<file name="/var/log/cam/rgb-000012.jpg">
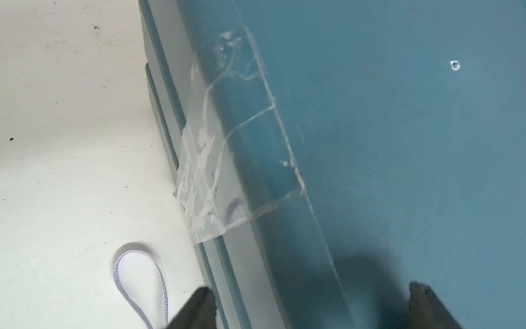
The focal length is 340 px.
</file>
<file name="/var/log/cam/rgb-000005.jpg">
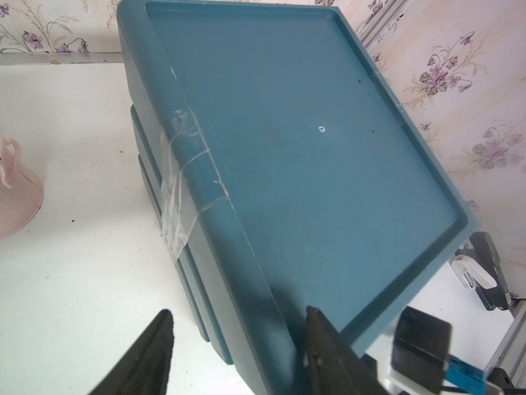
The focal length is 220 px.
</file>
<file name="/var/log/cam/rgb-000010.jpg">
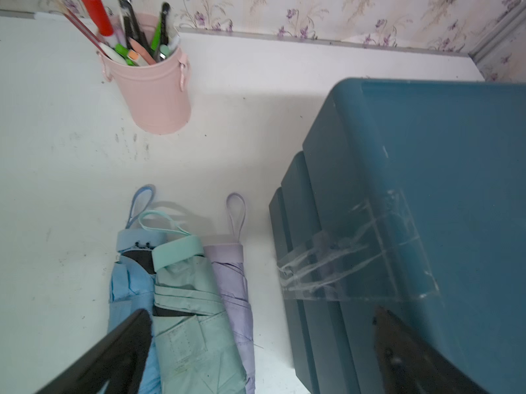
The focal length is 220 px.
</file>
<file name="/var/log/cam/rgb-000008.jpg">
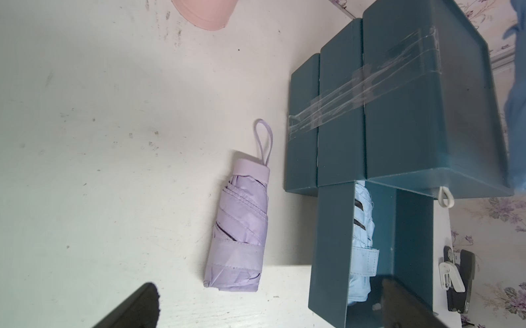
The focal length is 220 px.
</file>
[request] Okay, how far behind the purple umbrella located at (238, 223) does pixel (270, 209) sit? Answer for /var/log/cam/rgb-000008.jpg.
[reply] 0.067 meters
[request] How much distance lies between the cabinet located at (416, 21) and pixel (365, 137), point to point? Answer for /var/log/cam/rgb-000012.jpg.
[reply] 0.056 meters
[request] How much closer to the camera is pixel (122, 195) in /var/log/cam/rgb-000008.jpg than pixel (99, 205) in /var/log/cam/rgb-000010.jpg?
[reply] 0.048 meters
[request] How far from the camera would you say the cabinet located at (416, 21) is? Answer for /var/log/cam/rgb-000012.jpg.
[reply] 0.122 meters
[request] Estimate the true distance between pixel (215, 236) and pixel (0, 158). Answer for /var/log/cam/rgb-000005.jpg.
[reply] 0.224 meters
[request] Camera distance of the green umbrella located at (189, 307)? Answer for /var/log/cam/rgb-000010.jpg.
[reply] 0.224 meters
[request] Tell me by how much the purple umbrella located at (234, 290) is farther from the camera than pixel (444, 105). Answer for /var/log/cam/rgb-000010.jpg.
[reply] 0.115 meters
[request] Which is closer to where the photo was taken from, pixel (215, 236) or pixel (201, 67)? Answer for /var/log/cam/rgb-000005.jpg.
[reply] Pixel (215, 236)
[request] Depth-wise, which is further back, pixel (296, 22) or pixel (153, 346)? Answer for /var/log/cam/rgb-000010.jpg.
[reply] Pixel (296, 22)
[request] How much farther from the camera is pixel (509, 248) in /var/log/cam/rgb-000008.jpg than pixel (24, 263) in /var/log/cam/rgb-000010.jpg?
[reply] 0.327 meters
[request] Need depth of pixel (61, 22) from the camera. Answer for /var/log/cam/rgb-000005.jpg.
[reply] 0.308 meters
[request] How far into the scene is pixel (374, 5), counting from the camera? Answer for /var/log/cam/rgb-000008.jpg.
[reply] 0.264 meters
